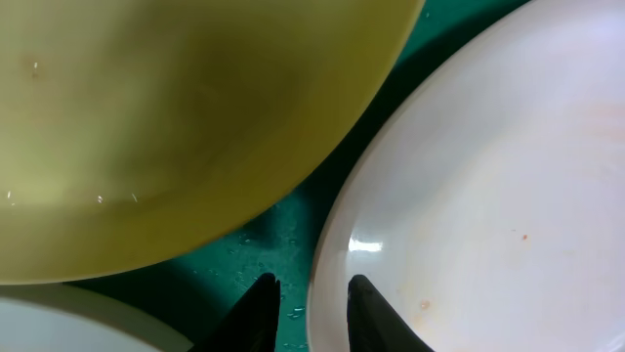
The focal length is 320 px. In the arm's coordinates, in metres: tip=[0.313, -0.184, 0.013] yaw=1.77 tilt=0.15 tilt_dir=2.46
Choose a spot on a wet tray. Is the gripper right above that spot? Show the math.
Wet tray: at (244, 264)
Spot straight below the gripper: (307, 266)
Error right in the picture: about -0.022 m
Error up in the picture: about -0.002 m
Picture right, in the arm's axes = (cos(yaw), sin(yaw)) = (cos(1.77), sin(1.77)) = (-0.198, 0.980)
Picture up, in the arm's axes = (-sin(yaw), cos(yaw)) = (-0.980, -0.198)
Move = error right * picture right + error up * picture up = -0.022 * (-0.198, 0.980) + (-0.002) * (-0.980, -0.198) = (0.006, -0.021) m
Target = tip + move = (0.313, -0.184) + (0.006, -0.021) = (0.319, -0.205) m
Length of the move = sqrt(0.006^2 + (-0.021)^2) = 0.022 m
Lined up (within 0.02 m)? 0.022 >= 0.02, so no
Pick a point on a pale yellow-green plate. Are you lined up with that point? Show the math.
Pale yellow-green plate: at (176, 127)
Spot straight below the gripper: (307, 266)
Error right in the picture: about -0.038 m
Error up in the picture: about 0.046 m
Picture right, in the arm's axes = (cos(yaw), sin(yaw)) = (cos(1.77), sin(1.77)) = (-0.198, 0.980)
Picture up, in the arm's axes = (-sin(yaw), cos(yaw)) = (-0.980, -0.198)
Move = error right * picture right + error up * picture up = -0.038 * (-0.198, 0.980) + 0.046 * (-0.980, -0.198) = (-0.038, -0.046) m
Target = tip + move = (0.313, -0.184) + (-0.038, -0.046) = (0.275, -0.230) m
Length of the move = sqrt((-0.038)^2 + (-0.046)^2) = 0.060 m
Lined up (within 0.02 m)? 0.060 >= 0.02, so no
